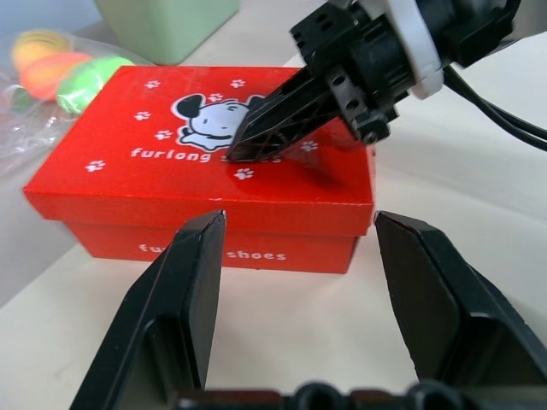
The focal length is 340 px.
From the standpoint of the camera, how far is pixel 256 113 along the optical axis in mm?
184

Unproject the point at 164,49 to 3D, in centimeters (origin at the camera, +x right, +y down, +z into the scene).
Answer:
(-14.0, -20.3, 43.2)

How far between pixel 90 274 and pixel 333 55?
0.725 ft

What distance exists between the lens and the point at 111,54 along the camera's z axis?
469 millimetres

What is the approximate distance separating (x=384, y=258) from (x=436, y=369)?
3.6 centimetres

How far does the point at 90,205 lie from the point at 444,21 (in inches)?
7.89

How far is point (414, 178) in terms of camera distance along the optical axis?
0.298m

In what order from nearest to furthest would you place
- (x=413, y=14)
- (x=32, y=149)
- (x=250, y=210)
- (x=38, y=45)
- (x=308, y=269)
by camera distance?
(x=413, y=14) → (x=250, y=210) → (x=308, y=269) → (x=32, y=149) → (x=38, y=45)

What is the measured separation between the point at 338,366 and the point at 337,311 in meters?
0.035

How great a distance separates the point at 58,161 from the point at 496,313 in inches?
9.08

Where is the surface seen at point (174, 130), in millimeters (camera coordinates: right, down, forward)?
(-65, -50, 223)

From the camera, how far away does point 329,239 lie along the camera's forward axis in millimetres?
203

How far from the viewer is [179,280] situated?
0.065 metres

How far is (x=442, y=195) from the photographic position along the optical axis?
284mm

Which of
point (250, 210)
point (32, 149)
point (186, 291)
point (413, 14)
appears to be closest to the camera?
point (186, 291)

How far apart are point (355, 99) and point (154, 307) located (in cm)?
12.8

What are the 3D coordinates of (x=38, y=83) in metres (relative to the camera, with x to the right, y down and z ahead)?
(-0.267, -0.141, 0.380)

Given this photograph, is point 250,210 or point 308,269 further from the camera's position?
point 308,269

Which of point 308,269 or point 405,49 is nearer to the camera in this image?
point 405,49

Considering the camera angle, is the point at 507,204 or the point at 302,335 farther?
the point at 507,204

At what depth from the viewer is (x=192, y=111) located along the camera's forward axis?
23.7 centimetres

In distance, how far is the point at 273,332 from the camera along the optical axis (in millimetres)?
212

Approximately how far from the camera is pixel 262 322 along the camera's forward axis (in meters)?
0.217
